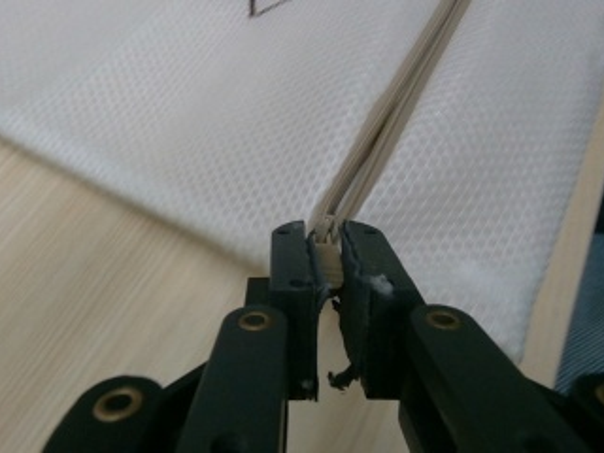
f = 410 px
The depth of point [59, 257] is 15.1 cm.
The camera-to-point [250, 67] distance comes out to 19.6 cm.
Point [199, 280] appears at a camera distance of 14.9 cm.
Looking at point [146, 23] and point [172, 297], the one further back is point [146, 23].
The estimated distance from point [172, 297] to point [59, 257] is 4.7 cm.
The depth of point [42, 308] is 14.2 cm.
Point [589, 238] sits 16.0 cm from the camera.
